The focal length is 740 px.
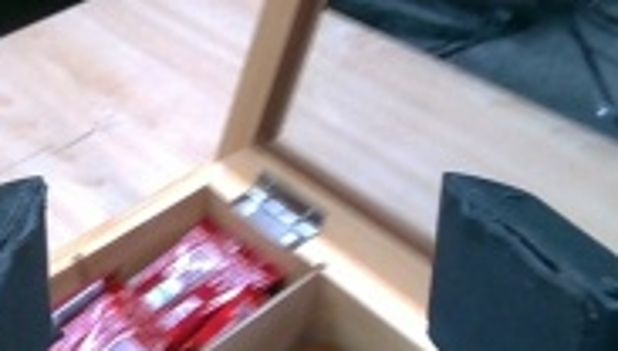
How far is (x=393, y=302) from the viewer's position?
278mm

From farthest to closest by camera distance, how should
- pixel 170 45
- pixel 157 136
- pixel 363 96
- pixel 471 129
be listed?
1. pixel 170 45
2. pixel 157 136
3. pixel 363 96
4. pixel 471 129

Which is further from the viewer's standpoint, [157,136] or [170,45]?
[170,45]

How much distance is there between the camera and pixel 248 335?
272 millimetres

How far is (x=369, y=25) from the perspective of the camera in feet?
0.98

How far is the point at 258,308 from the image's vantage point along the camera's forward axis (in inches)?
11.70

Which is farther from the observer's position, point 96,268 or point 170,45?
point 170,45

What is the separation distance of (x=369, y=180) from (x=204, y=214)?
0.08 metres

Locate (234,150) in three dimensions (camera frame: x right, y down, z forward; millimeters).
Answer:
(-34, -11, 329)

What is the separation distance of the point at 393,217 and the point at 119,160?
21.5cm

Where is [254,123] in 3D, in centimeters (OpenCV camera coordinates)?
(-2.4, -2.3, 32.0)

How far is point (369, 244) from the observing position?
29.0 cm

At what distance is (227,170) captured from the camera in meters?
0.33

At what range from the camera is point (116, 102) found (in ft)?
1.61

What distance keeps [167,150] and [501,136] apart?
0.788ft

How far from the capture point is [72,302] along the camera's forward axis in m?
0.27

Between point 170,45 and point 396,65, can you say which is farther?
point 170,45

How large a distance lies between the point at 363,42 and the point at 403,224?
7.3 centimetres

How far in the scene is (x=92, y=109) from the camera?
1.589ft

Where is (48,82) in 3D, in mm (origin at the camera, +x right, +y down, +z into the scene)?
(-187, -67, 506)

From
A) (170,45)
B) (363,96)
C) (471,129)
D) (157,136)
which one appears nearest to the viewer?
(471,129)

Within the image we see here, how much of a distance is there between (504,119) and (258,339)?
11.8cm

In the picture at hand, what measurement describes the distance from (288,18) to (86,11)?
0.34m
